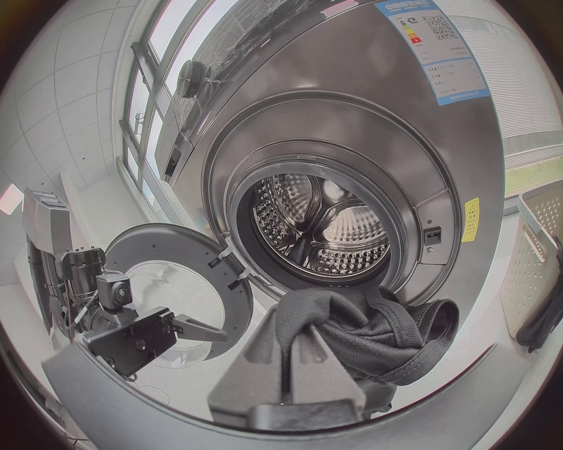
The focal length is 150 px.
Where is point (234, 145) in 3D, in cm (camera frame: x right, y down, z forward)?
(-6.8, -11.3, 19.8)

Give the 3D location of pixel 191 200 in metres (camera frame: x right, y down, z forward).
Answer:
(-0.217, -0.059, 0.333)

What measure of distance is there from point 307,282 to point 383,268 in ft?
0.637

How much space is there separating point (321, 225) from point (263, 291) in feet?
1.027

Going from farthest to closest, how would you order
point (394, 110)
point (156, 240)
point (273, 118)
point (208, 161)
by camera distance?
point (156, 240), point (208, 161), point (273, 118), point (394, 110)

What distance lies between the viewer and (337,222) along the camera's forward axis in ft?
1.729

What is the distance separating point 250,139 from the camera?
0.181 meters

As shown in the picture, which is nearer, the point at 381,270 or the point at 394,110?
the point at 394,110

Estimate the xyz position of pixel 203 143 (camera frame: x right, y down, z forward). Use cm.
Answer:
(-12.6, -13.1, 21.3)

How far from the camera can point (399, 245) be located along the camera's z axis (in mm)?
163

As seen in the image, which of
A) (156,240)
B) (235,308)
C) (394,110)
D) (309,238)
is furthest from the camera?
(309,238)

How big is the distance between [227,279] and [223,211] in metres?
0.171

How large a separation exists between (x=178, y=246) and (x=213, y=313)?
18.9 centimetres

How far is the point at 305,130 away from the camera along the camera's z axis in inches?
5.78

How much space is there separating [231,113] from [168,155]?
207mm

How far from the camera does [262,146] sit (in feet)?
0.598

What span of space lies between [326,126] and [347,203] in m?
0.379

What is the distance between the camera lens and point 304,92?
0.389 ft

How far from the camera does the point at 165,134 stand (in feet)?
0.799

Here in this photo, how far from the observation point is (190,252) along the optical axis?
310 millimetres

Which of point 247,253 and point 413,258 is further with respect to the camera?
point 247,253

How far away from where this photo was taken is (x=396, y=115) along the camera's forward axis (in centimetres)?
9.4

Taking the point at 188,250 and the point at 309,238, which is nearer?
the point at 188,250
